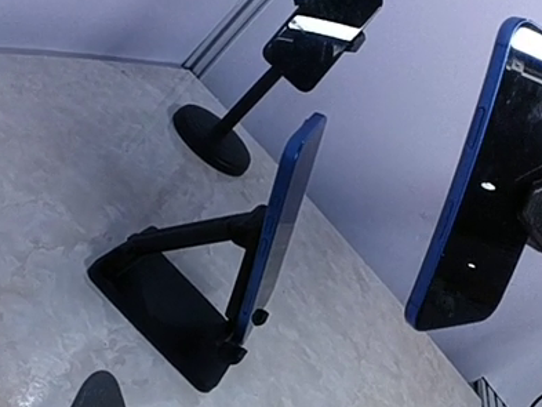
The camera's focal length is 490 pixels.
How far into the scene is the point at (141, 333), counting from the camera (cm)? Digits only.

29.7

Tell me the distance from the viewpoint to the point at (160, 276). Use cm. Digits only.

34.2

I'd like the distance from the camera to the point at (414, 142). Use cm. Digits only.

73.9

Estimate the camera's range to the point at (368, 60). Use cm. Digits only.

73.9

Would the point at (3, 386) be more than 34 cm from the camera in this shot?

no

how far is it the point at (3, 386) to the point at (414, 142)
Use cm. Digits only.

67.0

